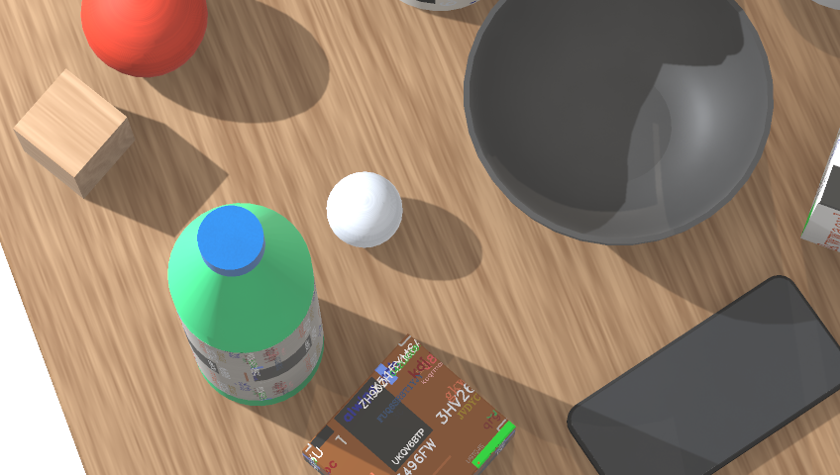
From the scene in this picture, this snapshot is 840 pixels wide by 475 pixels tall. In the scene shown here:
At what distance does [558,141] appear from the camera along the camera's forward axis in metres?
1.511

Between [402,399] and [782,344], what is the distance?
20.1cm

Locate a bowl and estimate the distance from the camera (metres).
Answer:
(618,112), 1.515 metres

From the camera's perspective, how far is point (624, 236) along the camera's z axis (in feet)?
4.811

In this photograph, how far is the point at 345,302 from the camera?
4.900 feet

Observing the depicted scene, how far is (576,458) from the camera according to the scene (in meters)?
1.472

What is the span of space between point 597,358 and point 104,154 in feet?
0.916

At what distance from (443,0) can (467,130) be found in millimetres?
70

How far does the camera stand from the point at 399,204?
1478 mm

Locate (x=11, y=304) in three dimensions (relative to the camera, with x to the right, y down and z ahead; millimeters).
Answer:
(-344, 56, 2392)

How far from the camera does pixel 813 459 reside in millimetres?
1471

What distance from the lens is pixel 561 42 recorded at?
59.67 inches

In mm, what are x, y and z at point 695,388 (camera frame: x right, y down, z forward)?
(143, 78, 1473)

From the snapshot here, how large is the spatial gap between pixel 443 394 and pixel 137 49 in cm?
23.9

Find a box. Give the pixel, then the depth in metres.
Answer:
(410, 423), 1.449 metres

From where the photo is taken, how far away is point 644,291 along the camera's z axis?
4.903 feet
